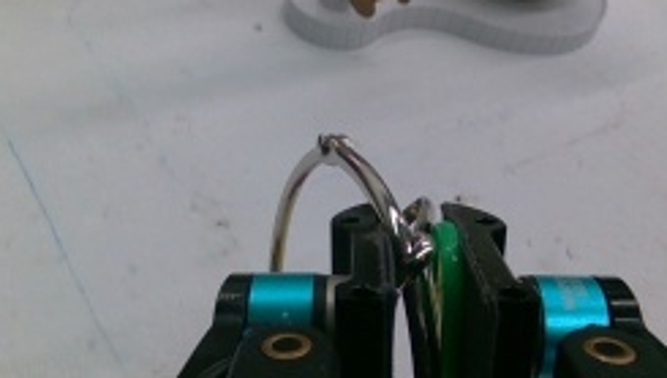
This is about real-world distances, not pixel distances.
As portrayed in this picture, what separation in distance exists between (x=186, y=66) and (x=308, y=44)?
0.07 metres

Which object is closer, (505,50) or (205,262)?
(205,262)

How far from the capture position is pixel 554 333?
7.8 cm

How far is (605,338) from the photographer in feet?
0.23

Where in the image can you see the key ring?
(341,194)

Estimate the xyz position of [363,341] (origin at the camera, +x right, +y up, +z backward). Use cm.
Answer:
(0.4, -2.1, -8.1)

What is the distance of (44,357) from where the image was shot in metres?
0.20

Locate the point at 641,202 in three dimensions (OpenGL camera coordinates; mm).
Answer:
(168, -7, -314)

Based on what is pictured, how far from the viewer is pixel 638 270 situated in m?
0.28

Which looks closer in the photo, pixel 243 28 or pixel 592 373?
pixel 592 373

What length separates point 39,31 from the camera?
311 mm

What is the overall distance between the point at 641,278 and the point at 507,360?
0.781ft

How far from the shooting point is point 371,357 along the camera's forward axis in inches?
3.17

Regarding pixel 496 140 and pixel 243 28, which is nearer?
pixel 496 140

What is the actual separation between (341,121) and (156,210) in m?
0.11

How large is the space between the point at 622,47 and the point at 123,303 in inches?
14.69

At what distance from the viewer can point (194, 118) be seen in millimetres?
292

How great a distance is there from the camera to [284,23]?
0.36 meters
